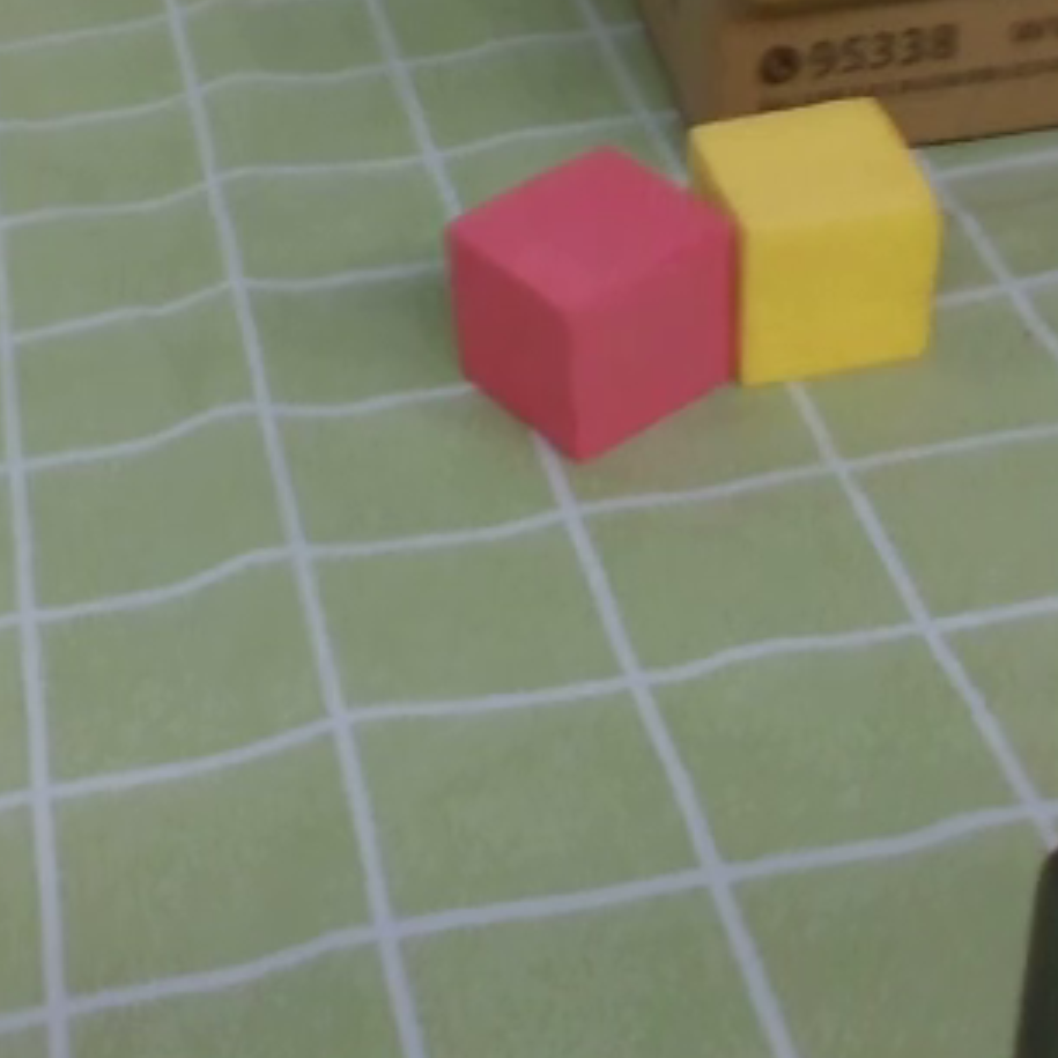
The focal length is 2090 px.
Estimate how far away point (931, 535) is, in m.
0.381
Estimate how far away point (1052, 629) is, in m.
0.360
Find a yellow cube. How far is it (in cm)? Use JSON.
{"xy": [827, 192], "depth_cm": 40.0}
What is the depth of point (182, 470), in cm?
41.2
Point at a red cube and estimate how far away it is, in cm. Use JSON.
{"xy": [594, 279], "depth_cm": 38.6}
